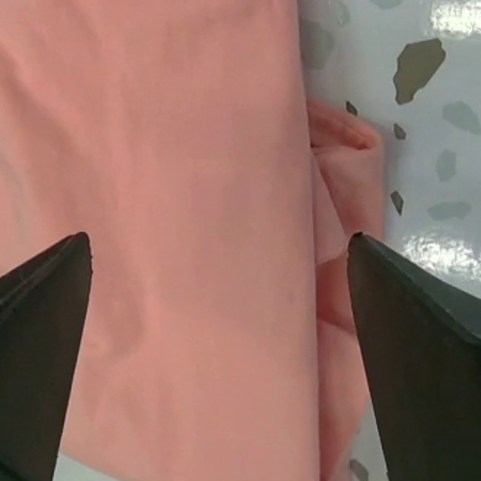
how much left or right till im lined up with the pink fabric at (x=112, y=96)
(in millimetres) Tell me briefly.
Approximately 42mm to the left.
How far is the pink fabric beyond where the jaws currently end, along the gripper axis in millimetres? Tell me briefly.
88mm along the approach axis.
